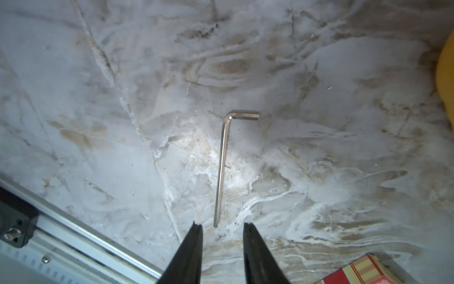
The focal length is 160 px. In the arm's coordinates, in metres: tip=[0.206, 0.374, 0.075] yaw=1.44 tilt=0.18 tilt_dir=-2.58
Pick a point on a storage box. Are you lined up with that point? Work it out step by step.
Storage box: pixel (364, 271)
Where the gripper would land: (232, 178)
Error right in the picture ≈ 0.136 m
Error up in the picture ≈ -0.087 m
Picture right, in the arm's axes = (cos(yaw), sin(yaw)) = (cos(1.44), sin(1.44)) = (0.130, 0.991)
Picture up, in the arm's axes = (-sin(yaw), cos(yaw)) = (-0.991, 0.130)
Move = error right × picture right + error up × picture up = 0.136 × (0.130, 0.991) + (-0.087) × (-0.991, 0.130) = (0.104, 0.123) m
Goal = tip + move = (0.206, 0.374) + (0.104, 0.123) = (0.310, 0.497) m
Distance to move = √(0.104² + 0.123²) = 0.161 m
Lined up (within 0.02 m)? 0.161 ≥ 0.02, so no
